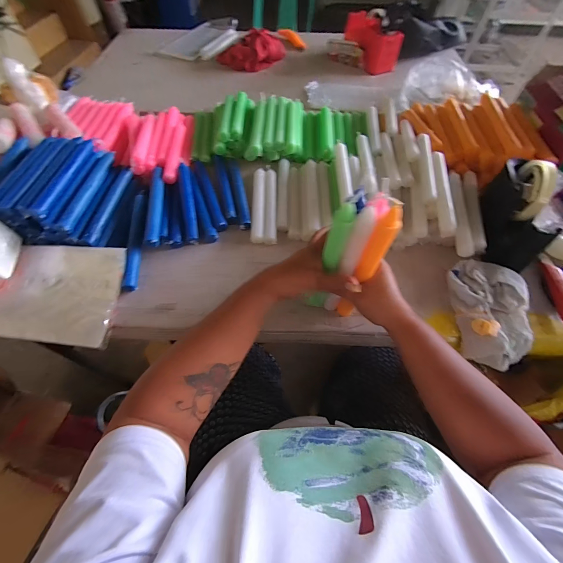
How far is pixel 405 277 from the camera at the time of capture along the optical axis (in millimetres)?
481

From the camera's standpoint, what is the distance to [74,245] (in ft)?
1.521

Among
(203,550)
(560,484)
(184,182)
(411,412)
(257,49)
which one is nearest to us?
(203,550)

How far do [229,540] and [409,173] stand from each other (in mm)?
579

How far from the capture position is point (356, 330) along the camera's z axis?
0.441m

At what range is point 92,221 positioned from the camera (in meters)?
0.492

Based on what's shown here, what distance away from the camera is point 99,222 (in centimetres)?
49.8

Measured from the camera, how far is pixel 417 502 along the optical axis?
0.211 m

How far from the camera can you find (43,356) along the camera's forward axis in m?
1.106

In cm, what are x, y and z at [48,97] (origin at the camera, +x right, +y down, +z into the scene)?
(-53.8, -42.4, 66.2)

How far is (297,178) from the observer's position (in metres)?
0.590

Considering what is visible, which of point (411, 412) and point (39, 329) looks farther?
point (411, 412)

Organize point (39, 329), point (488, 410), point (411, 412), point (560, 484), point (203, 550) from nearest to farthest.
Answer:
point (203, 550), point (560, 484), point (488, 410), point (39, 329), point (411, 412)

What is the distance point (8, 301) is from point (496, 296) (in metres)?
0.760

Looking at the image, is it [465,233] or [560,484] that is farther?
[465,233]

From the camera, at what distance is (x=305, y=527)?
19.6 cm

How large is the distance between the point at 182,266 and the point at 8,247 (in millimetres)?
269

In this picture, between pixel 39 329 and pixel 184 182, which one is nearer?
pixel 39 329

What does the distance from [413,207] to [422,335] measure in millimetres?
261

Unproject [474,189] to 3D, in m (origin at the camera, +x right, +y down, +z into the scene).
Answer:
(0.368, -0.176, 0.546)

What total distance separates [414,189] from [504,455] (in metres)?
0.416

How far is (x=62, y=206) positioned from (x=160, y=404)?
0.399 metres

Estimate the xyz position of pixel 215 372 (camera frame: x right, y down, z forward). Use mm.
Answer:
(-72, 99, 313)
